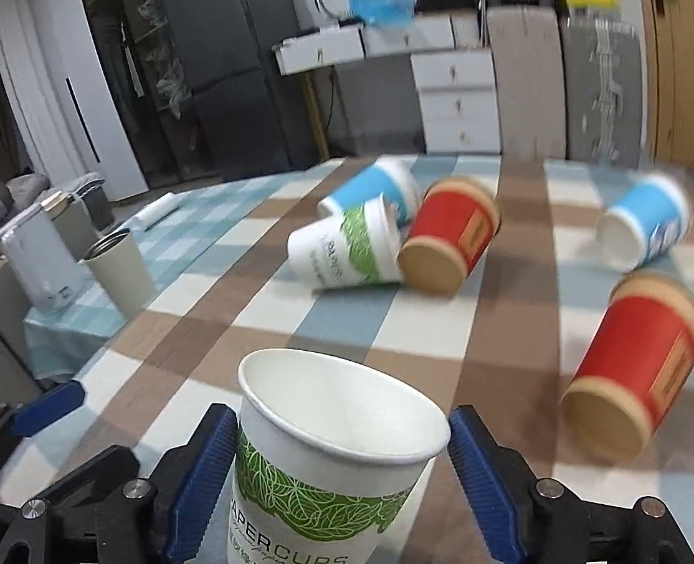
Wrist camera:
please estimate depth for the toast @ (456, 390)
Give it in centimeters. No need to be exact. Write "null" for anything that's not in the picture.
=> null
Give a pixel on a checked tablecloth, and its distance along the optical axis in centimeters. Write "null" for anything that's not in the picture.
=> (448, 323), 28 cm
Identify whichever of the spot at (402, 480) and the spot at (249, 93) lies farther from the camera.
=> The spot at (249, 93) is the farther one.
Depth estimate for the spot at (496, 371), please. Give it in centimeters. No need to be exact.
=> That's 23 cm.
